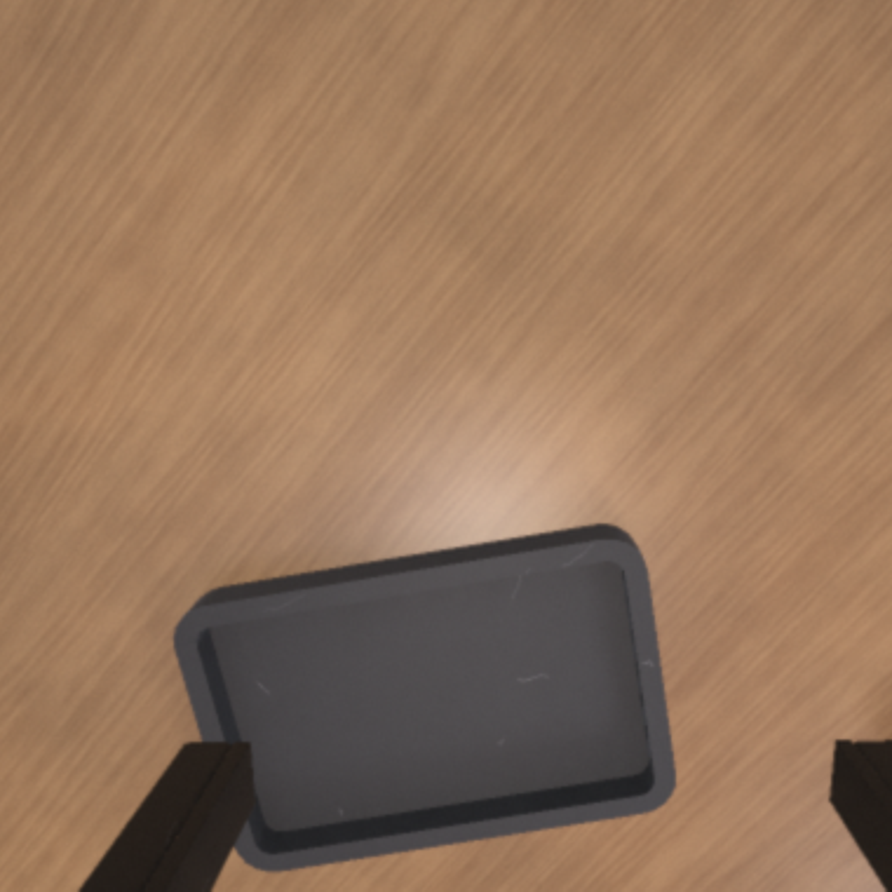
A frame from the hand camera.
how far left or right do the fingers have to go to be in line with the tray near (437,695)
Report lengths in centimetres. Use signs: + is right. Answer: -2.3
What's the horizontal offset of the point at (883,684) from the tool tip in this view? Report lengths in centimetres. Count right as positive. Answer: 9.2
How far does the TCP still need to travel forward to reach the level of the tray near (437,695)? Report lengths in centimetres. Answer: 7.9
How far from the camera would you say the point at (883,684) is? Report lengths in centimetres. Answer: 18.9
